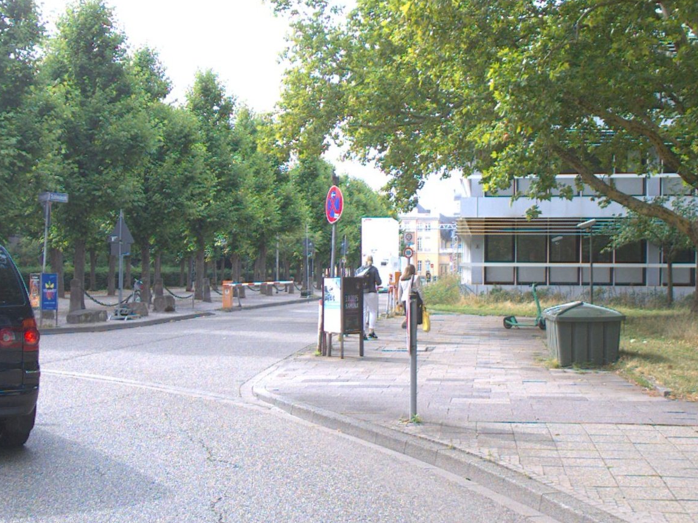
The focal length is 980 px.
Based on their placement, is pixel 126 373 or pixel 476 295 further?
pixel 476 295

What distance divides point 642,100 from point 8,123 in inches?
701

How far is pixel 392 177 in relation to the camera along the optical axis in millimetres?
34240

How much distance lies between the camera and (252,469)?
727 cm

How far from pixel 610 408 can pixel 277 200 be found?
44.0 meters

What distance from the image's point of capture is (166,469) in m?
7.28

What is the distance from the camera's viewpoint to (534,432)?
322 inches

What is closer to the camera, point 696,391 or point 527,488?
point 527,488

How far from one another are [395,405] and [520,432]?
1.94m

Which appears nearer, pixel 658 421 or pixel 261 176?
pixel 658 421

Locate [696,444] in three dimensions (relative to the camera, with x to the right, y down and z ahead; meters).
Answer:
(2.66, 1.34, 7.61)

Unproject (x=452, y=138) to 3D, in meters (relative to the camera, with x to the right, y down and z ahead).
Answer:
(3.15, -3.57, 30.08)

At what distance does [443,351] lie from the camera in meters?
17.6

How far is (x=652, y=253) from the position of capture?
42.8 m

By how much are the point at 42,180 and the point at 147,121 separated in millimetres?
5460

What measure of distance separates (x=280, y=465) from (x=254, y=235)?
169 feet

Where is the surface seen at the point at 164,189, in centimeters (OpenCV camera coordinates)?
(-719, -267, 3809)

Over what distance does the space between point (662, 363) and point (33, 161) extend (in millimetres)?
17367

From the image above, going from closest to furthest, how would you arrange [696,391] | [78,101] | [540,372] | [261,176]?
[696,391] → [540,372] → [78,101] → [261,176]

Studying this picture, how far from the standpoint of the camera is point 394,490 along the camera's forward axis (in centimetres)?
658

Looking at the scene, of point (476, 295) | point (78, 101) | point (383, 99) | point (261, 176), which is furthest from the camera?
point (261, 176)

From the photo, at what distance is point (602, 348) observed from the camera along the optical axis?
14.1 m

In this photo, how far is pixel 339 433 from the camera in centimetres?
899
